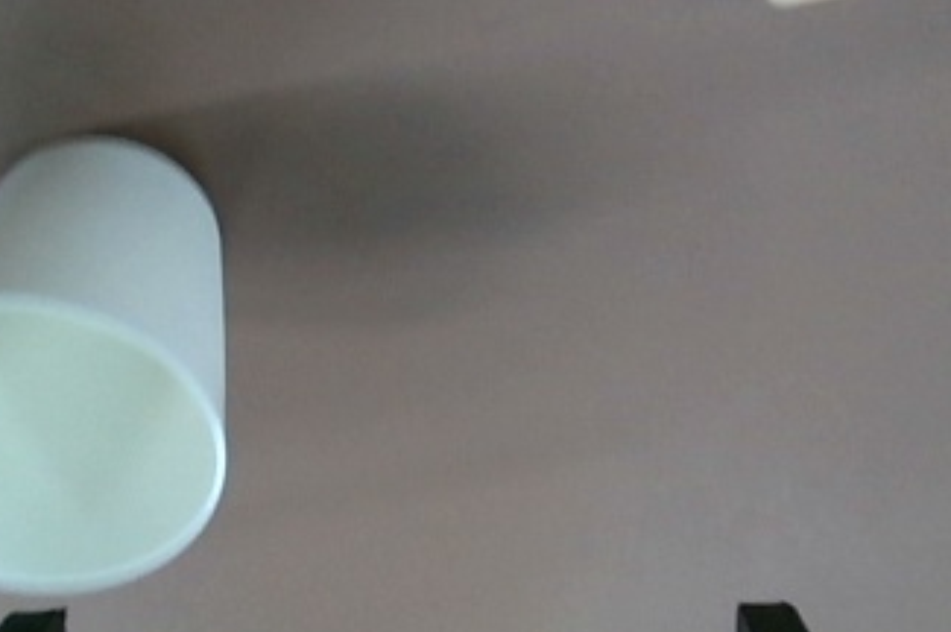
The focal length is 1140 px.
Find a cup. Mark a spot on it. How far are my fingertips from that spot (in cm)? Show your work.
Where the fingertips would meet: pixel (403, 624), depth ≈ 16.4 cm
Cup: pixel (24, 419), depth ≈ 26.4 cm
Forward = object depth - fingertip depth = 26.4 - 16.4 = 10.0 cm
Right of the fingertips ≈ -9.5 cm
Down from the fingertips ≈ -1.1 cm
Distance = √(forward² + right² + down²) = √(10.0² + (-9.5)² + (-1.1)²) = 13.8 cm
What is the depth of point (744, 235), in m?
0.302
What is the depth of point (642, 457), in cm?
34.2
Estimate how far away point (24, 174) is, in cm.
26.2
